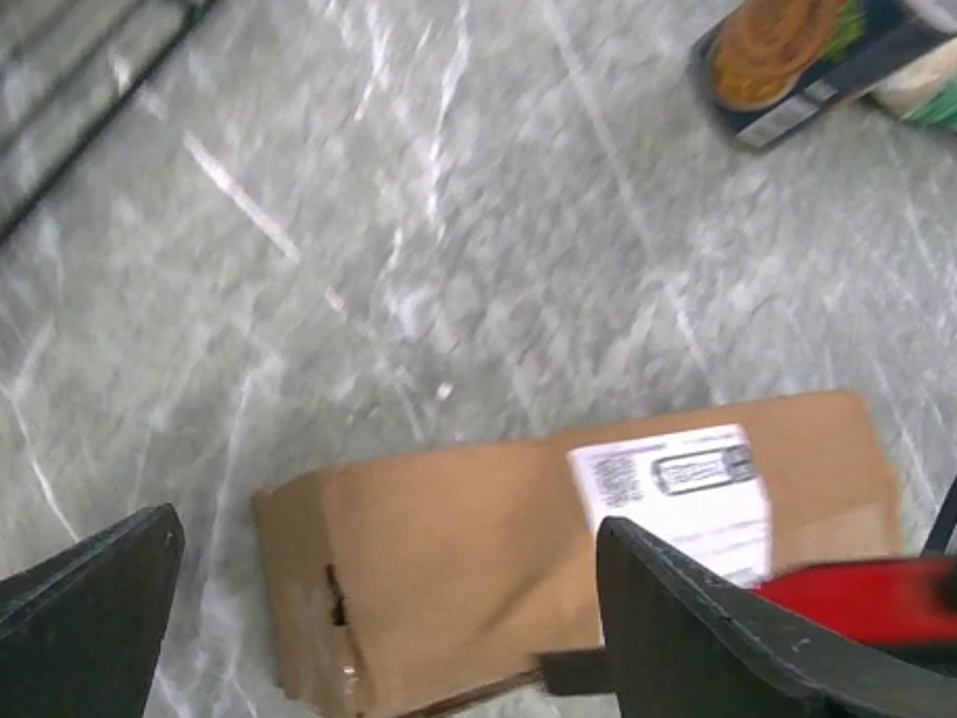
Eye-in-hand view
the can at (866, 1) forward separation from the jaw tips along the approach axis: 28.6 centimetres.
claw tip to the brown cardboard at (440, 566) distance: 8.3 centimetres.
lateral gap from the gripper to the can at (866, 1): Right by 19.6 centimetres.
